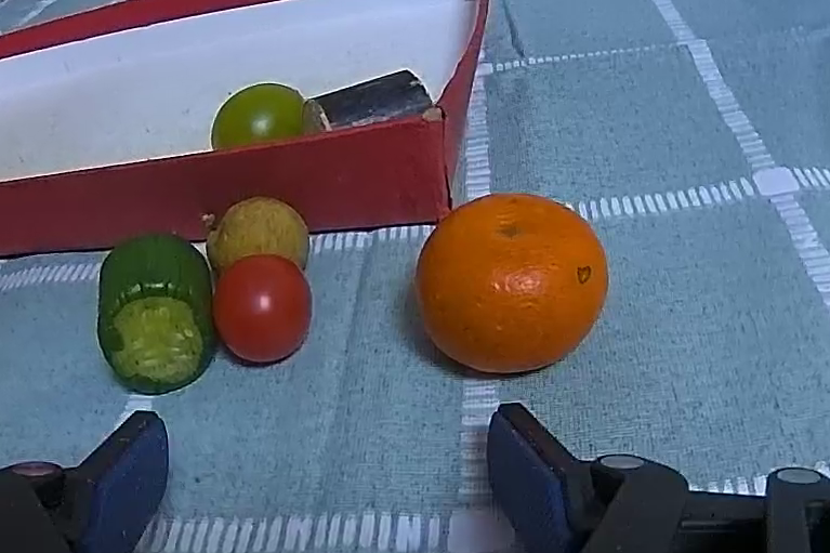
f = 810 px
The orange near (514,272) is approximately 4.2 centimeters in width.
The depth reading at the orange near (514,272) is 16.7 centimeters.
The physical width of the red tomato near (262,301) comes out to 2.4 centimeters.
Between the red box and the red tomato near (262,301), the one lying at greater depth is the red box.
